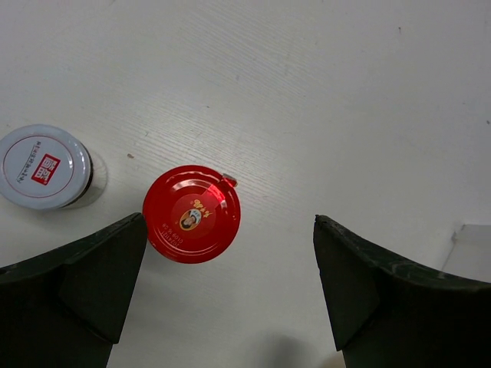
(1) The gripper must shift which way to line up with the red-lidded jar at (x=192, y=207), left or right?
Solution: My answer: left.
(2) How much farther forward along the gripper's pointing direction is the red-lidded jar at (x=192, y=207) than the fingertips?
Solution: Something like 3.2 centimetres.
